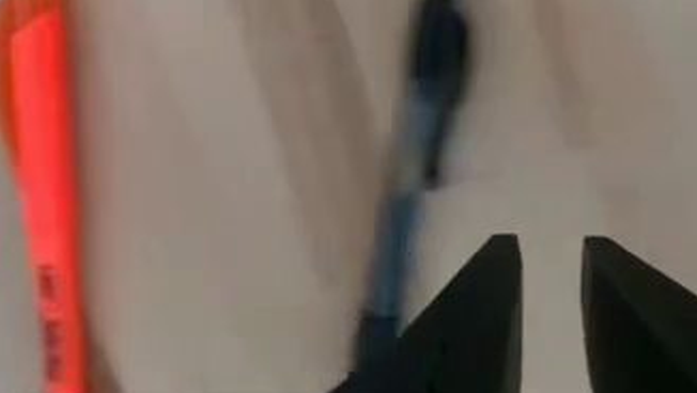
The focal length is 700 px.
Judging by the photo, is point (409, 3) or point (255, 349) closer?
point (409, 3)

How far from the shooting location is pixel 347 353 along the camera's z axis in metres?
0.192

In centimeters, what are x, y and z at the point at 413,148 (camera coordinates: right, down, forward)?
(1.6, -1.1, 16.3)

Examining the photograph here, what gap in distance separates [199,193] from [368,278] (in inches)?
1.89

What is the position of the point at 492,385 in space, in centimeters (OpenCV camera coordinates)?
(1.3, 1.7, 6.2)

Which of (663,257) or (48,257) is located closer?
(663,257)

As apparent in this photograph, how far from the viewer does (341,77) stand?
0.165 meters

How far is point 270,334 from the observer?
195 millimetres

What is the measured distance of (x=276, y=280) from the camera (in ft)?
0.621

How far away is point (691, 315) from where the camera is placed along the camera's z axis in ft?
0.237

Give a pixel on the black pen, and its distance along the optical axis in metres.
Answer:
[424,122], 0.158 metres

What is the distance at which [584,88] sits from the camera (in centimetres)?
15.1

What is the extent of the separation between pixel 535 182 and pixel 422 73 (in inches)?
1.49

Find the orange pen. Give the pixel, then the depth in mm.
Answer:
[37,184], 187 mm

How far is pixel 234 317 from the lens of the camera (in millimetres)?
196

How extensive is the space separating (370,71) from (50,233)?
0.092m

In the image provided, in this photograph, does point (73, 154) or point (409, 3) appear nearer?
point (409, 3)

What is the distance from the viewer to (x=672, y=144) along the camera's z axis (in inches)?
5.89

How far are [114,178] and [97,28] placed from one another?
38mm
